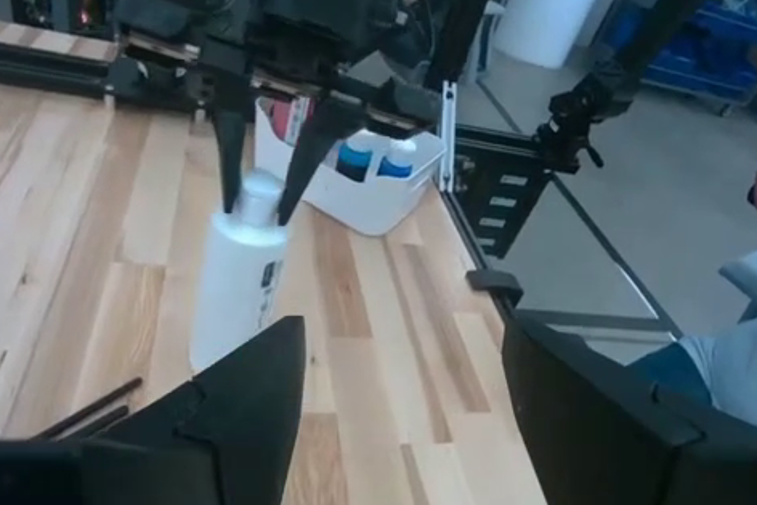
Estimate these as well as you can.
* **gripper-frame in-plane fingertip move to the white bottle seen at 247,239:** Left: 8.0 cm, down: 4.1 cm.
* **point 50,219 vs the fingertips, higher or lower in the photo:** Higher.
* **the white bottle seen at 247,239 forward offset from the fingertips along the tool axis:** 18.7 cm.
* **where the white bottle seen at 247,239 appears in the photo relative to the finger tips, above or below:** Above.
